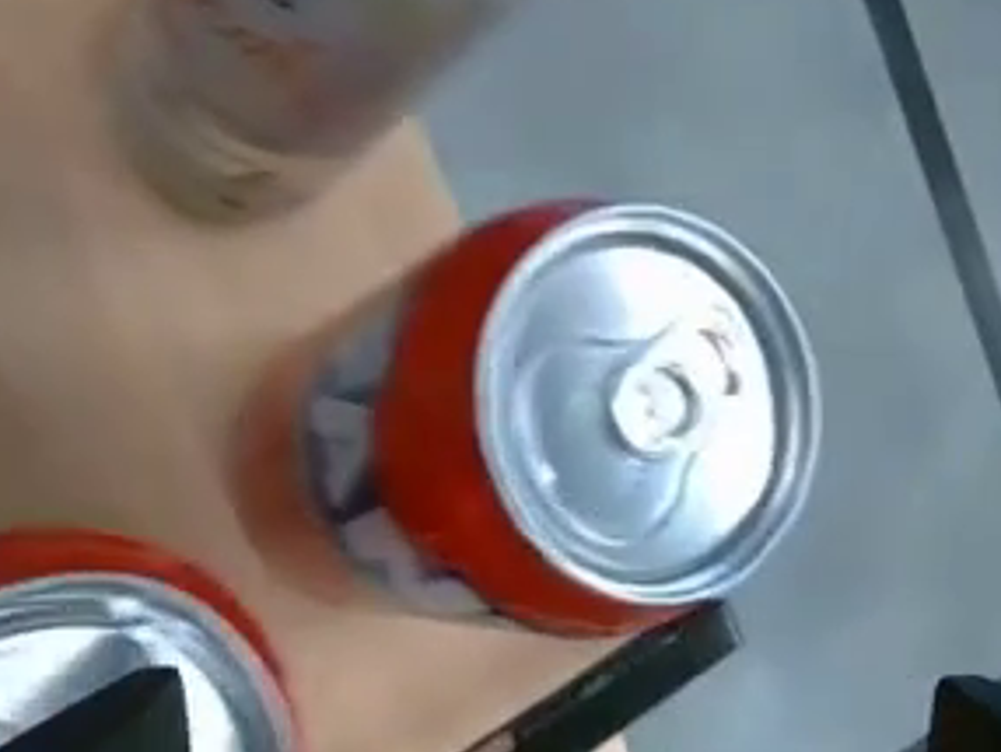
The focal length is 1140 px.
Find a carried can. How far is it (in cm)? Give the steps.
Position in the image: (523, 449)
Edge pixels: (526, 211), (526, 627)
Span in pixels = 627 - 211 = 416 px
Actual span ≈ 5.7 cm
Distance = focal length * actual span / span in pixels = 1140 * 5.7 / 416 = 15.6 cm
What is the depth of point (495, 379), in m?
0.147
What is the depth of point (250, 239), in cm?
25.4
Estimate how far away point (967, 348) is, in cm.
177.5
